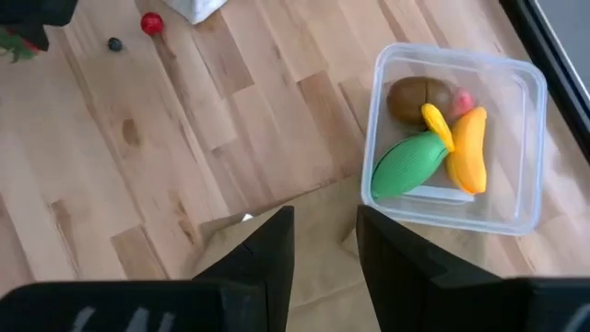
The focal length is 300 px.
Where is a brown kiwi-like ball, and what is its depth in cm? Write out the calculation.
Location: (417, 90)
Edge pixels: (387, 100), (452, 100)
Size in pixels = 452 - 387 = 65 px
Actual size ≈ 6.6 cm
Distance from the camera = focal length · actual size / size in pixels = 300 · 6.6 / 65 = 30.5 cm
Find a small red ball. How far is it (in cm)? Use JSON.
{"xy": [152, 22], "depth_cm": 33.9}
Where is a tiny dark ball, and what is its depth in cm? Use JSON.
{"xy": [115, 45], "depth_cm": 34.6}
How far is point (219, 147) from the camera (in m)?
0.347
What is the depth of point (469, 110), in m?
0.325
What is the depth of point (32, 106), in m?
0.342
